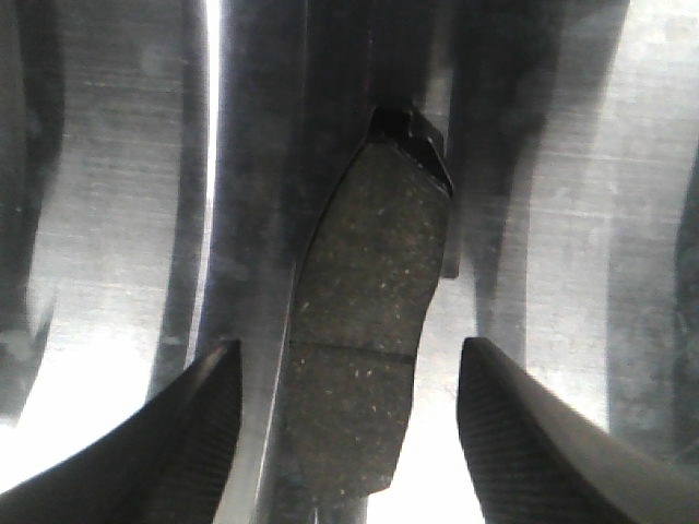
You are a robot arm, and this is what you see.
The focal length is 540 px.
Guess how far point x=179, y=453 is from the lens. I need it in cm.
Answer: 7.8
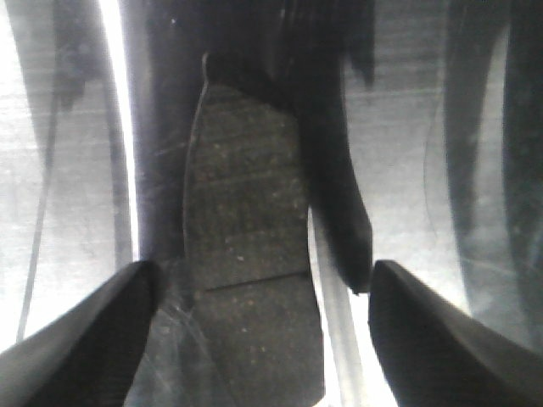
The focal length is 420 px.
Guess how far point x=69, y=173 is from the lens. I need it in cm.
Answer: 12.4
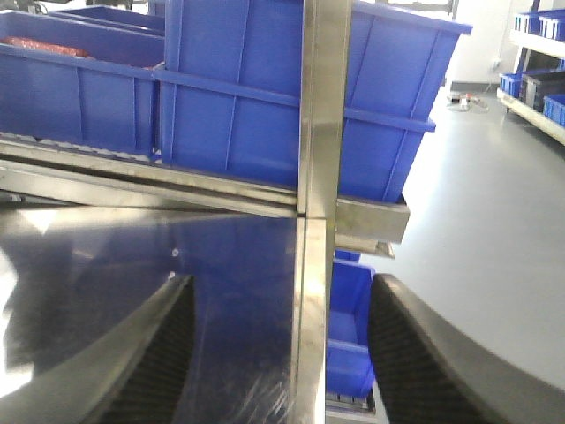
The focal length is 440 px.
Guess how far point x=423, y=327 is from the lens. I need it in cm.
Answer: 8.9
